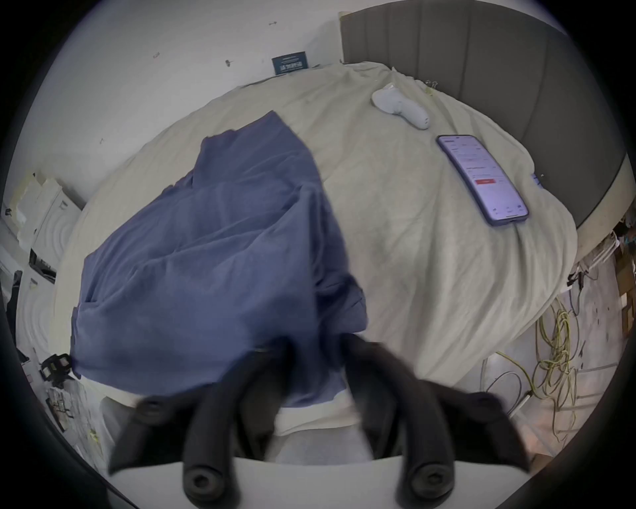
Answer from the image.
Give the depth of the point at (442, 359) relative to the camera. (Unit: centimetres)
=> Estimated at 11.5 cm.
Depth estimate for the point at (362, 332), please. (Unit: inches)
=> Close to 5.4 in.
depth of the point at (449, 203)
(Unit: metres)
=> Its depth is about 0.166 m.
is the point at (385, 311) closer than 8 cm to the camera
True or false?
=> False.
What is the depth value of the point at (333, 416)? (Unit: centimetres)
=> 11.7 cm.
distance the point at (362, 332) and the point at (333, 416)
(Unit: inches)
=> Around 3.1 in.
